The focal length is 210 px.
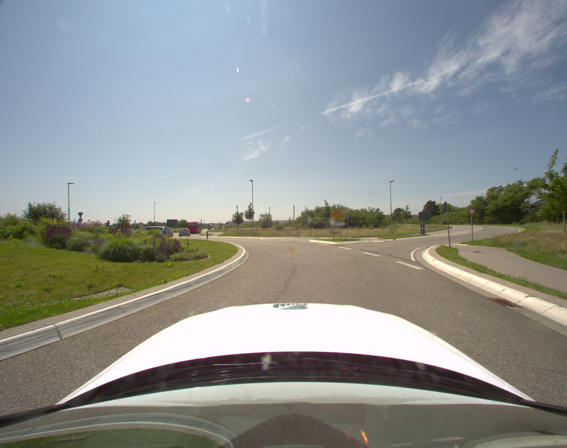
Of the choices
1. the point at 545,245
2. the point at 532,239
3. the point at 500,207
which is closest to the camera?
the point at 545,245

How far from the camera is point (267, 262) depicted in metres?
8.60

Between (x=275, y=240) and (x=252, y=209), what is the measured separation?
52.4ft

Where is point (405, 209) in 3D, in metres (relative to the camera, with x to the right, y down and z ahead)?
(26.56, -2.86, 47.80)

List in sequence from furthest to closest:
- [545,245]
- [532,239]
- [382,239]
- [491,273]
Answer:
[382,239]
[532,239]
[545,245]
[491,273]

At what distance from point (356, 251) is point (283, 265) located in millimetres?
5849

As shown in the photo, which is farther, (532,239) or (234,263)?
(532,239)

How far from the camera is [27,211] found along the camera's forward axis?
12217mm

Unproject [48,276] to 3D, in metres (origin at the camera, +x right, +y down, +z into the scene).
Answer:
(-5.92, 1.31, 5.26)

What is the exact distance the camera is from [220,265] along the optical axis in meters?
7.09

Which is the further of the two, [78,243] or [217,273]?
[78,243]

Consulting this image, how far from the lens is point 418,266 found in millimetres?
7651

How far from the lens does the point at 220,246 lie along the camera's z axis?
12.6 metres

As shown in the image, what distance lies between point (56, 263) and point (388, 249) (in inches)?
579

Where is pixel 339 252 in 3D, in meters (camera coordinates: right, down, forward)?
(2.93, 1.62, 11.88)

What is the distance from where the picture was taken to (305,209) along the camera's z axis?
72841 mm

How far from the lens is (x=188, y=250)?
869 cm

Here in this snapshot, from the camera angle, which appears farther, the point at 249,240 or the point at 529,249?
the point at 249,240

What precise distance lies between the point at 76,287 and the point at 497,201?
83.2 meters

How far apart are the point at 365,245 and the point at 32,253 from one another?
1600 cm

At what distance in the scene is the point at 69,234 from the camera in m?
8.10

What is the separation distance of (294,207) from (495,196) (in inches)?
2752

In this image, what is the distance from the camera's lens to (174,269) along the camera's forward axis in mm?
6667
